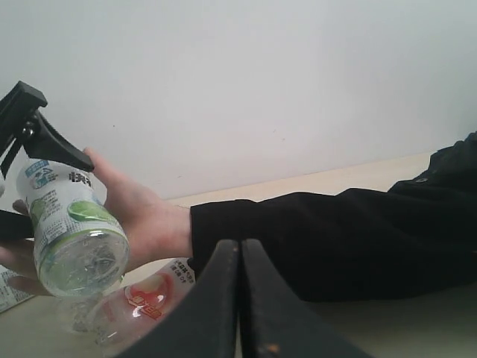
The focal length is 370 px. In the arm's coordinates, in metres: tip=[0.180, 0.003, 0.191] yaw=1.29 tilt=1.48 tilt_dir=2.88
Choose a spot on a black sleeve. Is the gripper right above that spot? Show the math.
Black sleeve: pixel (335, 239)
Where the gripper would land: below the image
Gap right in the image ~ 0.061 m
Gap up in the image ~ 0.160 m
Image right, in the arm's axes = (cos(yaw), sin(yaw)) = (cos(1.29), sin(1.29)) = (0.277, 0.961)
Image up, in the arm's axes = (-sin(yaw), cos(yaw)) = (-0.961, 0.277)
Move = gap right * image right + gap up * image up = 0.061 * (0.277, 0.961) + 0.160 * (-0.961, 0.277) = (-0.137, 0.103) m
Goal = tip + move = (0.180, 0.003) + (-0.137, 0.103) = (0.043, 0.106) m
Length of the move = sqrt((-0.137)**2 + 0.103**2) = 0.171 m
Lined up (within 0.02 m)? 0.171 >= 0.02, so no
